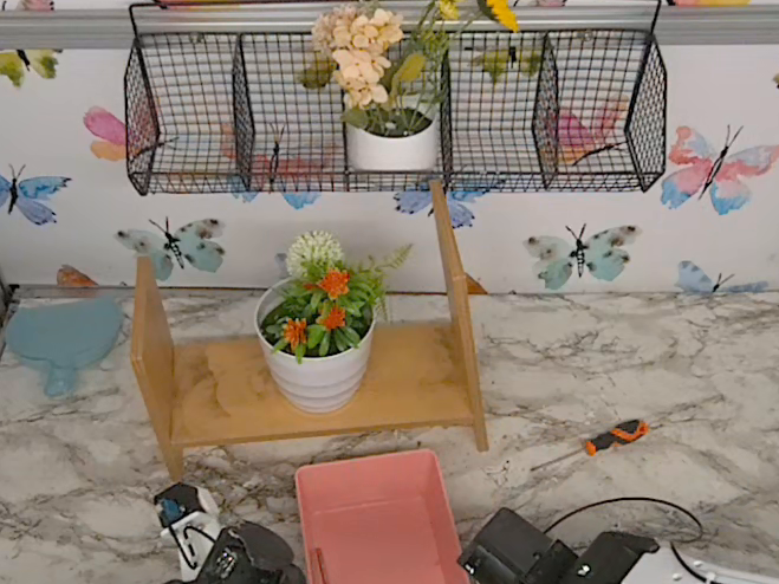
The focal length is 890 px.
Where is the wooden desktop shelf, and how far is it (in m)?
(207, 389), 1.035 m
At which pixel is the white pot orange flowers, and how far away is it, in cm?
(317, 322), 90.0 cm
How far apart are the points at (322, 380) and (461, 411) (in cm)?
17.0
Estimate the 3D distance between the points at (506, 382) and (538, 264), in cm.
18.7
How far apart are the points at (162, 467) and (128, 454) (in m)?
0.063
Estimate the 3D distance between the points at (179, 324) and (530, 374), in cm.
47.3
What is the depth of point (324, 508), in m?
1.006
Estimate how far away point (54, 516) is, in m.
1.015
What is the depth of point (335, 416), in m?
1.004
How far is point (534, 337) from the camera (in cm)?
119.1
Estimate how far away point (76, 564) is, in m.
0.973
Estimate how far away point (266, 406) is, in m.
1.023
